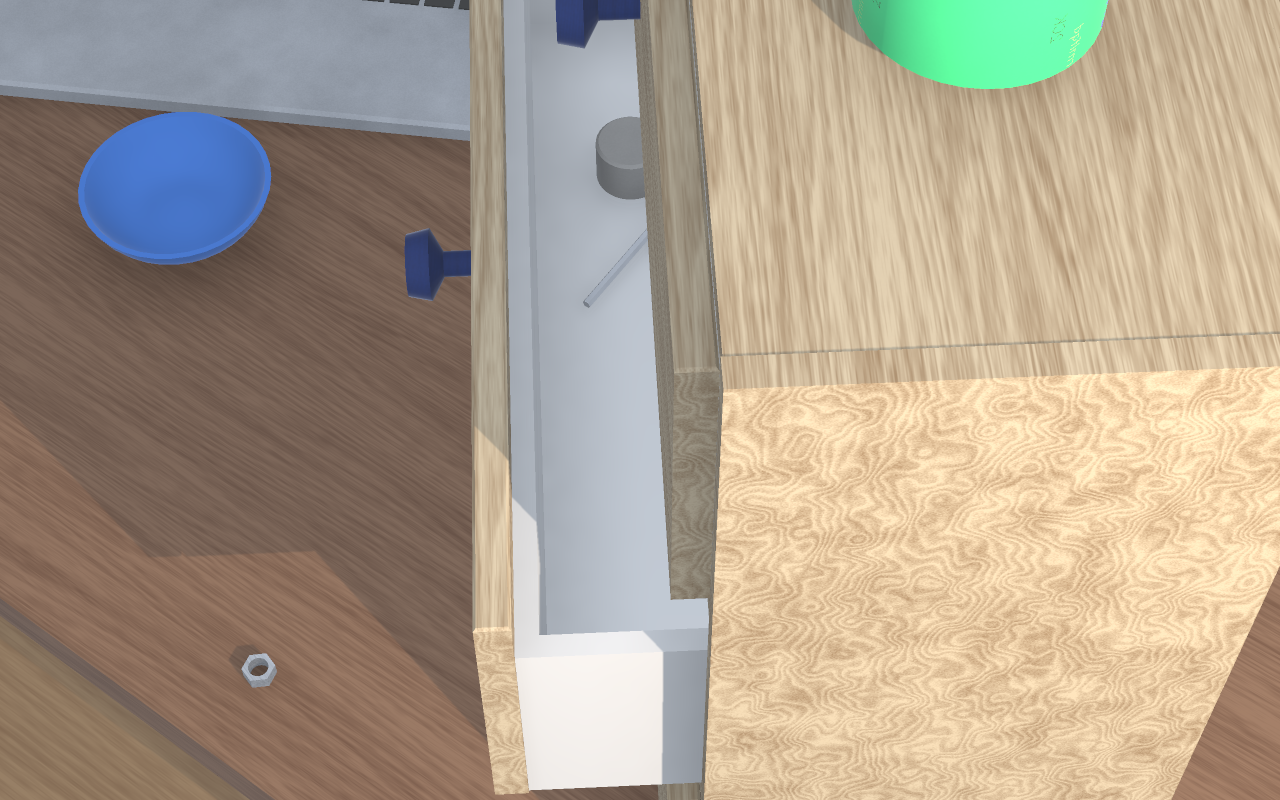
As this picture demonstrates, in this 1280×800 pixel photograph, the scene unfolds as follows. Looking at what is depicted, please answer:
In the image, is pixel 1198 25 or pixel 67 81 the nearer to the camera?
pixel 1198 25

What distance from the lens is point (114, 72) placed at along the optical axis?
3.826 ft

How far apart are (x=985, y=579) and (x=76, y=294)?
1.978ft

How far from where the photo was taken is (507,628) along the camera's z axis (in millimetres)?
686

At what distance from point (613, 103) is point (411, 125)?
20.8 centimetres

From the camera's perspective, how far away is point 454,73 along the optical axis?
1165 millimetres

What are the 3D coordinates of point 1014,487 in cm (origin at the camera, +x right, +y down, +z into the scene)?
(10.2, 2.4, 60.1)

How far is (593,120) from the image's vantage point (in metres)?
0.96

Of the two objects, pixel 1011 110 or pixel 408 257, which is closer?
pixel 1011 110

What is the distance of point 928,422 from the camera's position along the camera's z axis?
0.57 meters

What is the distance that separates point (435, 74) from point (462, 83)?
0.02 meters

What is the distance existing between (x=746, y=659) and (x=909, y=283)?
6.06 inches

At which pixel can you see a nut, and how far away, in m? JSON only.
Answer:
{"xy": [257, 662], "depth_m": 0.977}

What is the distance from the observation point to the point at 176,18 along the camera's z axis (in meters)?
1.19

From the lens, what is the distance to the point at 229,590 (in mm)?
1001

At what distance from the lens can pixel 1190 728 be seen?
731 mm

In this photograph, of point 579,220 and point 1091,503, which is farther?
point 579,220

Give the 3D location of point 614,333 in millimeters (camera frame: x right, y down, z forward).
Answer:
(-10, -27, 898)
